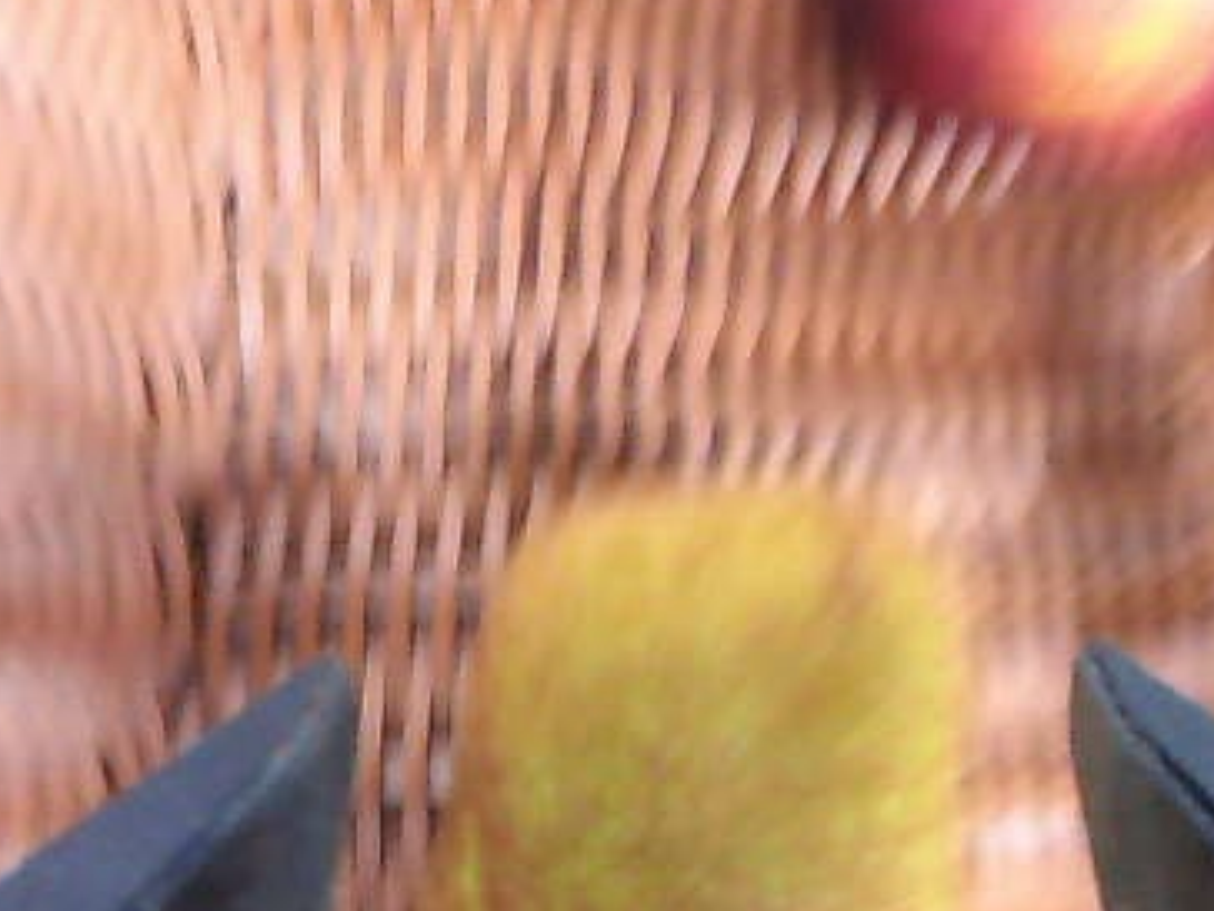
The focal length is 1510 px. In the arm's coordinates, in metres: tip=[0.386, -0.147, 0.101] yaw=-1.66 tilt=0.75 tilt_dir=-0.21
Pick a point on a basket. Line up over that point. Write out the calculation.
Basket: at (31, 368)
Going straight down, the gripper lands at: (708, 728)
Gap right in the image ≈ -0.071 m
Gap up in the image ≈ 0.039 m
Image right, in the arm's axes = (cos(yaw), sin(yaw)) = (cos(-1.66), sin(-1.66)) = (-0.089, -0.996)
Image up, in the arm's axes = (-sin(yaw), cos(yaw)) = (0.996, -0.089)
Move = gap right × image right + gap up × image up = -0.071 × (-0.089, -0.996) + 0.039 × (0.996, -0.089) = (0.045, 0.067) m
New position = tip + move = (0.386, -0.147) + (0.045, 0.067) = (0.431, -0.080) m
Distance to move = √(0.045² + 0.067²) = 0.081 m
Lined up to begin with (within 0.02 m)? 0.081 ≥ 0.02, so no
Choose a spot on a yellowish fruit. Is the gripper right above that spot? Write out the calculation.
Yellowish fruit: at (702, 812)
Going straight down, the gripper lands at: (708, 728)
Gap right in the image ≈ 0.000 m
Gap up in the image ≈ -0.007 m
Image right, in the arm's axes = (cos(yaw), sin(yaw)) = (cos(-1.66), sin(-1.66)) = (-0.089, -0.996)
Image up, in the arm's axes = (-sin(yaw), cos(yaw)) = (0.996, -0.089)
Move = gap right × image right + gap up × image up = 0.000 × (-0.089, -0.996) + (-0.007) × (0.996, -0.089) = (-0.007, 0.001) m
New position = tip + move = (0.386, -0.147) + (-0.007, 0.001) = (0.379, -0.146) m
Distance to move = √((-0.007)² + 0.001²) = 0.007 m
Lined up (within 0.02 m)? 0.007 < 0.02, so yes
